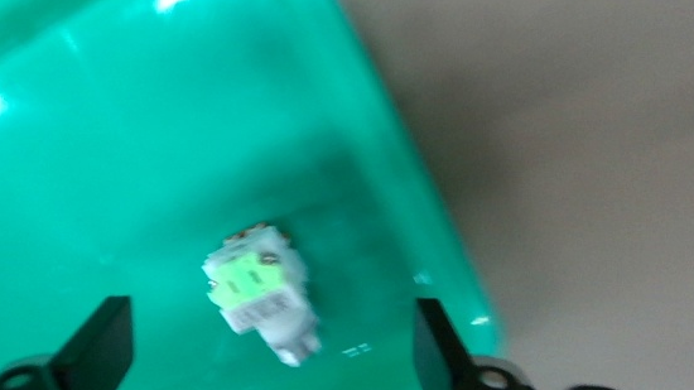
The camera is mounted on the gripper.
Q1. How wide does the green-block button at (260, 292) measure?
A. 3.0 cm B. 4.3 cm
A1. B

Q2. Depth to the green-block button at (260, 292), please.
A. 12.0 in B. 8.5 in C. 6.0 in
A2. B

